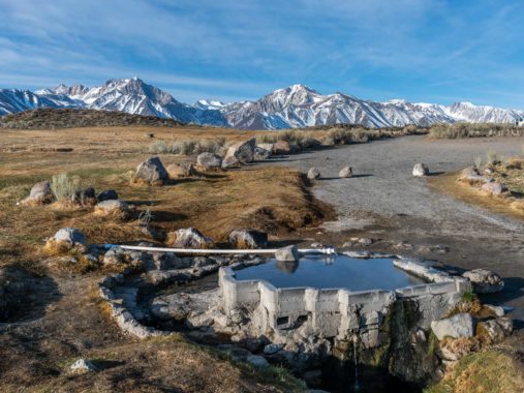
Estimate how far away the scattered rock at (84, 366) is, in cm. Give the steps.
Edges: (69, 369), (95, 366)
Physical span: about 31.4 cm
Span in the image = sqrt((95 - 69)^2 + (369 - 366)^2) = 26 px
Focal length: about 460 px
Distance from the camera = focal length * physical span / span in the image = 460 * 31.4 / 26 = 555.5 cm
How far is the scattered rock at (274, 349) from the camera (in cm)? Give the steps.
Edges: (263, 348), (282, 348)
Physical span: about 31.7 cm
Span in the image = 282 - 263 = 19 px
Distance from the camera = focal length * physical span / span in the image = 460 * 31.7 / 19 = 767.5 cm
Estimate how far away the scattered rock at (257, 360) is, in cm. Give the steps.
Edges: (246, 358), (269, 364)
Physical span: about 36.8 cm
Span in the image = sqrt((269 - 246)^2 + (364 - 358)^2) = 24 px
Distance from the camera = focal length * physical span / span in the image = 460 * 36.8 / 24 = 705.3 cm
